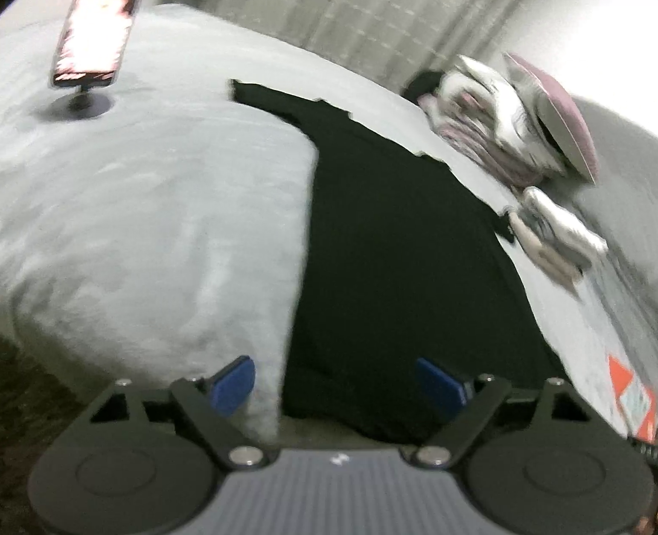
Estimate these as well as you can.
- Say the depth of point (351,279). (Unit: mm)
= 241
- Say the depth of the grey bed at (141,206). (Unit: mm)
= 194
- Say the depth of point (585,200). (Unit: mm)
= 860
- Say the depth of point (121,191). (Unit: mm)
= 194
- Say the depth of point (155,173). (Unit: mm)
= 225
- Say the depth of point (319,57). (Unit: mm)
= 1270
